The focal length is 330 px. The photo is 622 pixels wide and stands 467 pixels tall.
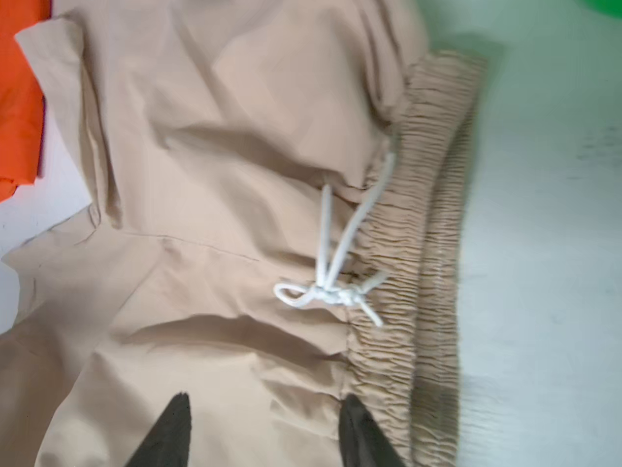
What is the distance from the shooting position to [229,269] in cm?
26.9

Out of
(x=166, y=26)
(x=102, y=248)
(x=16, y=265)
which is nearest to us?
(x=166, y=26)

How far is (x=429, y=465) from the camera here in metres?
0.199

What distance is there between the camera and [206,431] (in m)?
0.289

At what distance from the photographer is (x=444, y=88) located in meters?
0.210

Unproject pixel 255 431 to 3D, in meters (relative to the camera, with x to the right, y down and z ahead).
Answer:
(-0.047, 0.150, 0.271)

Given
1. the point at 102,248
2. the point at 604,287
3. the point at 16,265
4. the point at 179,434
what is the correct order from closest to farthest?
the point at 179,434 → the point at 604,287 → the point at 102,248 → the point at 16,265

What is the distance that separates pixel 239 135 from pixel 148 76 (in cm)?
13.7

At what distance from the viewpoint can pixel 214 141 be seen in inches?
10.30

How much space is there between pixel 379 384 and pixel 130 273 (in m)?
0.263

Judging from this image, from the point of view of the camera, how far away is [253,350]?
0.238m

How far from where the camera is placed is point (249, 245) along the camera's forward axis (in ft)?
0.766

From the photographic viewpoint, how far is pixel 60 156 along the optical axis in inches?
14.80

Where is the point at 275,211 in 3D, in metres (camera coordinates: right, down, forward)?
(-0.026, -0.015, 0.231)

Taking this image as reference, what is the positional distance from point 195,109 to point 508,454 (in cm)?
31.8

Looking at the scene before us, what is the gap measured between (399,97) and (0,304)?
0.599m

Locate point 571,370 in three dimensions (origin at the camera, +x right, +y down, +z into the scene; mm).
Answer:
(134, 67, 198)

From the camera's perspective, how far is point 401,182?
0.677 ft

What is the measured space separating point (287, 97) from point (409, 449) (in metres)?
0.225

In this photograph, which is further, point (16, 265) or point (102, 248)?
point (16, 265)

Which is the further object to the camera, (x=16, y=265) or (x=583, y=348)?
(x=16, y=265)

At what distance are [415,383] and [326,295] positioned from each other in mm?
71

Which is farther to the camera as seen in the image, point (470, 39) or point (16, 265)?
point (16, 265)
